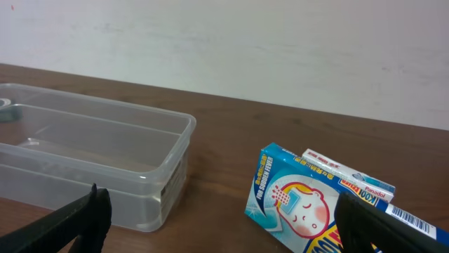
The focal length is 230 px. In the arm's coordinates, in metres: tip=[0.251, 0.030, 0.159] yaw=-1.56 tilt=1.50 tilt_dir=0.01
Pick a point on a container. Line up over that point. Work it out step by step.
Container: at (80, 140)
Where the gripper would land: below the picture
Gap right in the picture ≈ -0.225 m
Gap up in the picture ≈ 0.237 m
Picture right, in the arm's axes = (cos(yaw), sin(yaw)) = (cos(-1.56), sin(-1.56)) = (0.011, -1.000)
Picture up, in the arm's axes = (-sin(yaw), cos(yaw)) = (1.000, 0.011)
Move = gap right · picture right + gap up · picture up = -0.225 · (0.011, -1.000) + 0.237 · (1.000, 0.011) = (0.235, 0.228) m
New position = tip + move = (0.251, 0.030) + (0.235, 0.228) = (0.486, 0.258) m
Length of the move = √(0.235² + 0.228²) = 0.327 m
Lined up before the move (within 0.02 m)? 0.327 ≥ 0.02, so no
